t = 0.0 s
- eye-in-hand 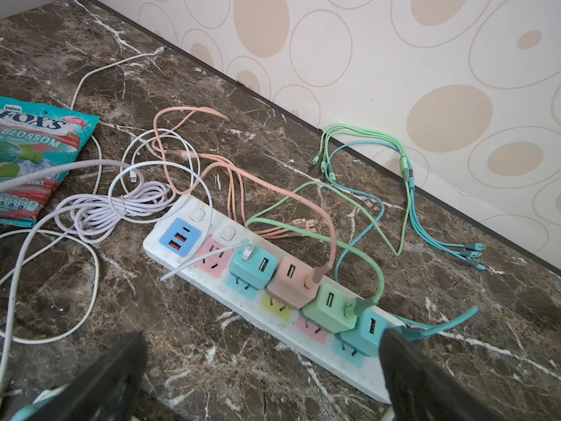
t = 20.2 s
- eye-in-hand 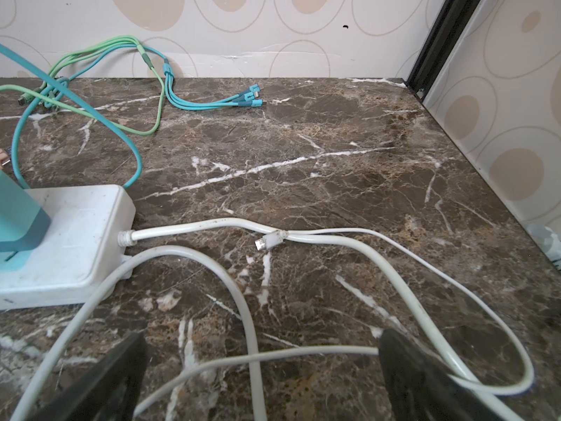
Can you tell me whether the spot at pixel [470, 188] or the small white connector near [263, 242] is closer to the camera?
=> small white connector near [263, 242]
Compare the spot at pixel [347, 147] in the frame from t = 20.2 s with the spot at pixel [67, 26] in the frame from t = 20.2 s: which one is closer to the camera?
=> spot at pixel [347, 147] in the frame from t = 20.2 s
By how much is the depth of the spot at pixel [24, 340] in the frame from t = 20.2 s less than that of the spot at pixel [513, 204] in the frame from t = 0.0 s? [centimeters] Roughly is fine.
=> 29
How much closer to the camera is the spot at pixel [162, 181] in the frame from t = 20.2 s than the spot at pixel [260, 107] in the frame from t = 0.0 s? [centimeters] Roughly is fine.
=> 21
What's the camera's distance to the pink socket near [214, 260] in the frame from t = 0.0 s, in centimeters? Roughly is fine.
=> 25
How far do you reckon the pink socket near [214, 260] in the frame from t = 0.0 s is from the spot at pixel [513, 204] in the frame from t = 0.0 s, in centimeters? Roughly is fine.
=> 49
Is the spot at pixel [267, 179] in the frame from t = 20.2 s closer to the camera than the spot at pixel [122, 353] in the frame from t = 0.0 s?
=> No.
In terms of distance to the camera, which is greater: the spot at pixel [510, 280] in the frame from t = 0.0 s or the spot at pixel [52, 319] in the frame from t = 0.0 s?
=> spot at pixel [510, 280] in the frame from t = 0.0 s
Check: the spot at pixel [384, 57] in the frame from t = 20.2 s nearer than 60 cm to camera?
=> Yes.
